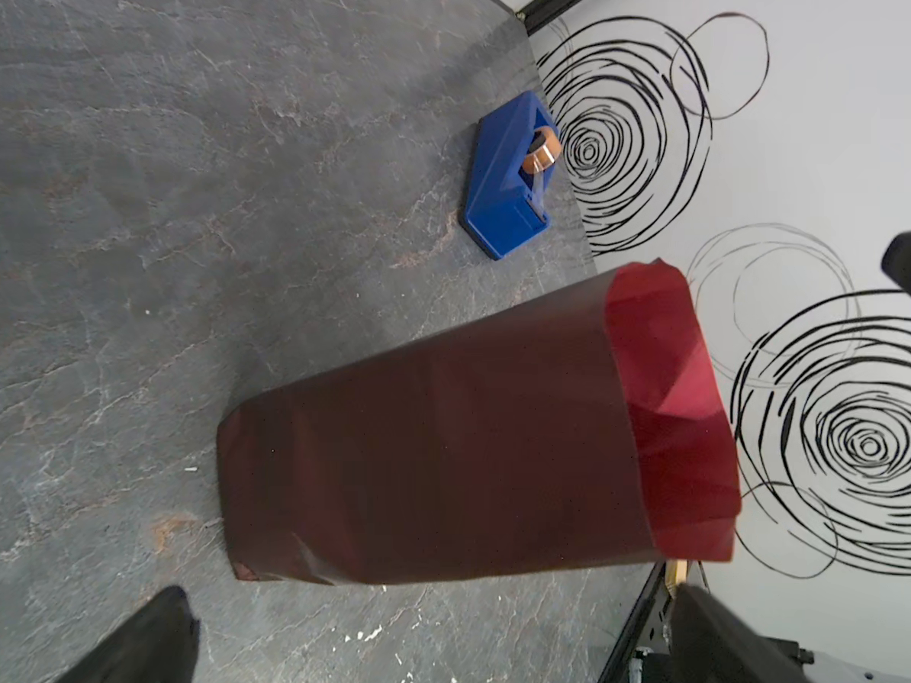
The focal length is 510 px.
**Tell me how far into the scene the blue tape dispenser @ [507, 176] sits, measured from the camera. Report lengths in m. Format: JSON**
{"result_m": 0.468}

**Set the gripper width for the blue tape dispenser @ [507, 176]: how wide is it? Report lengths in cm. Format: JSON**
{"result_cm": 7.7}

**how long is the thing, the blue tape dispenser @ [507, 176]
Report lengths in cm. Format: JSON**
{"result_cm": 16.3}

